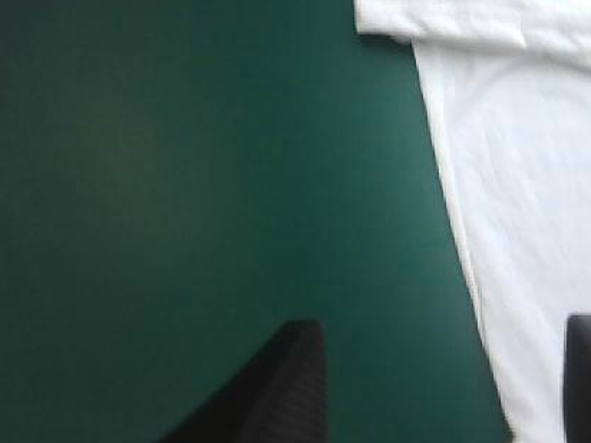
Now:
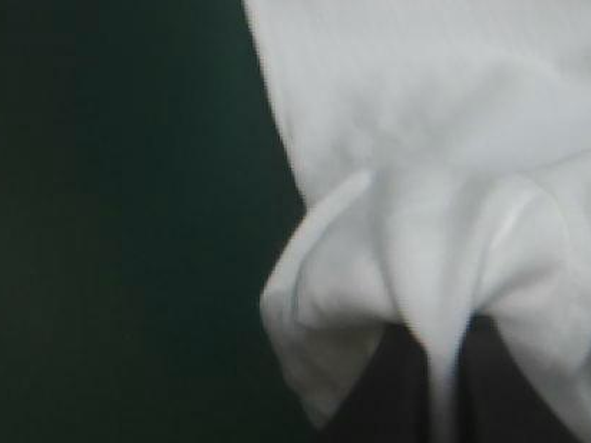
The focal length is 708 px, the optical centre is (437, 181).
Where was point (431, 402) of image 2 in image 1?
on the gripper
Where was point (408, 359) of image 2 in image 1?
on the gripper
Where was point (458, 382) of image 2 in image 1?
on the gripper
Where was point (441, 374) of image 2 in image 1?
moved
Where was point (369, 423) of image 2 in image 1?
on the gripper
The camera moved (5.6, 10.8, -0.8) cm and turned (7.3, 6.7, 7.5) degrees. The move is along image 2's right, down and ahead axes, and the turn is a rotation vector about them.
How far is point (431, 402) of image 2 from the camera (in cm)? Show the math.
In image 1: it moves with the camera, so can't triangulate
Estimated depth ≈ 10.2 cm
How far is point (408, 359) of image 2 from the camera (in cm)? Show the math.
In image 1: it moves with the camera, so can't triangulate
Estimated depth ≈ 9.9 cm
